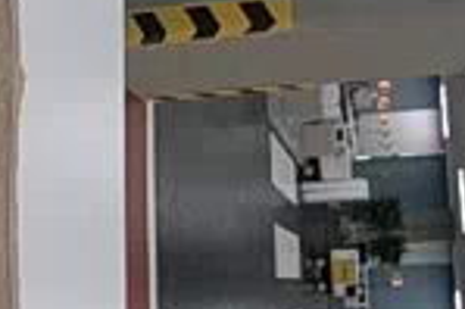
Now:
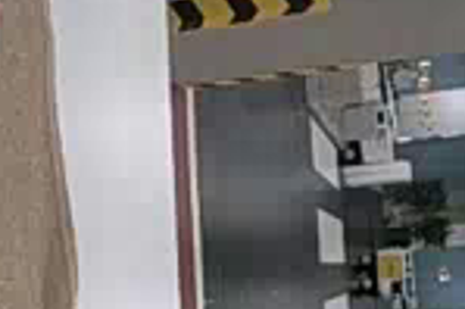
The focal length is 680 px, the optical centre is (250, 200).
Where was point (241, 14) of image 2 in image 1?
[204, 30]
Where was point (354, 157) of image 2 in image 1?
[313, 173]
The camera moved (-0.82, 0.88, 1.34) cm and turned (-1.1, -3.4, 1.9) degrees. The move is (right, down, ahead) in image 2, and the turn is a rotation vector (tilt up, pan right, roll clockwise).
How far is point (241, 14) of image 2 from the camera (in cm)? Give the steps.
Match in image 1: (204, 30)
Lens distortion: small
Corrected for the turn = (204, 30) rotated by (1.1, 3.4, -1.9) degrees = (238, 17)
Shift in x = 238 - 241 = -3 px, too small to triangulate
Estimated depth ≈ 228.4 cm
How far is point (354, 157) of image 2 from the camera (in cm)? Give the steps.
Match in image 1: (313, 173)
Lens distortion: small
Corrected for the turn = (313, 173) rotated by (1.1, 3.4, -1.9) degrees = (353, 157)
Shift in x = 353 - 354 = -1 px, too small to triangulate
Estimated depth ≈ 854.0 cm
